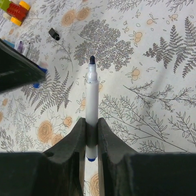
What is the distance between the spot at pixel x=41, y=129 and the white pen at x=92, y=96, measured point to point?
About 23.8cm.

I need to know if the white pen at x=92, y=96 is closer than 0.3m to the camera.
yes

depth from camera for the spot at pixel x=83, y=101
28.8cm from the camera.

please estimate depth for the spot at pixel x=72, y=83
The spot at pixel x=72, y=83 sits about 31.3cm away.

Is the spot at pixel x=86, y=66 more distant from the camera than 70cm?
no

